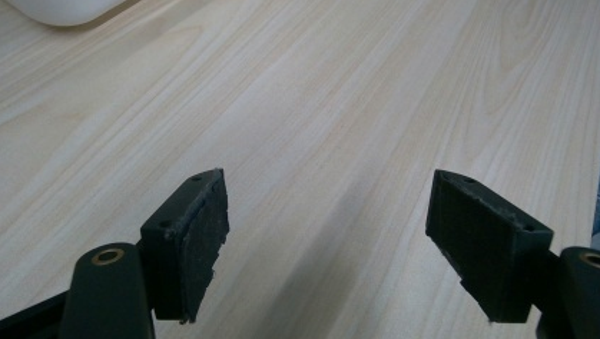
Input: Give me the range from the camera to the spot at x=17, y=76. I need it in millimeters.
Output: 152 millimeters.
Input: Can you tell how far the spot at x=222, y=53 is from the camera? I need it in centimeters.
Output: 17.5 centimeters.
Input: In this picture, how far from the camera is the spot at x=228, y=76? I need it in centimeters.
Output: 16.9 centimeters.
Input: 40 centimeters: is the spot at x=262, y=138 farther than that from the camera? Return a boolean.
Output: False
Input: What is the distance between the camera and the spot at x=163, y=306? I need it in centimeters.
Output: 6.7 centimeters.
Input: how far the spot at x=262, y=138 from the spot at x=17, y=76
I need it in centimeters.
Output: 12.4 centimeters.
